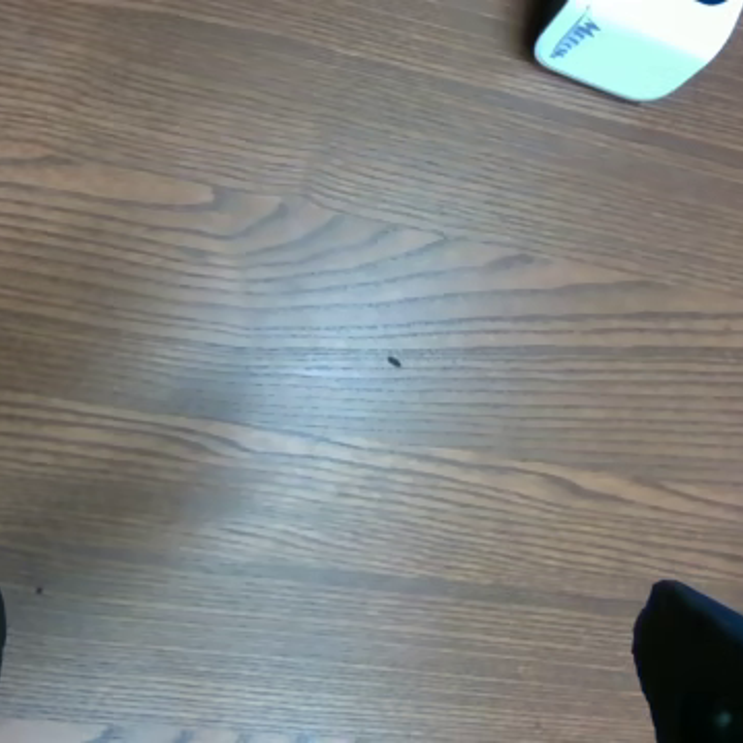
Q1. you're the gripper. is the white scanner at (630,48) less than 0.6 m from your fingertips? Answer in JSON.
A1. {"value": true}

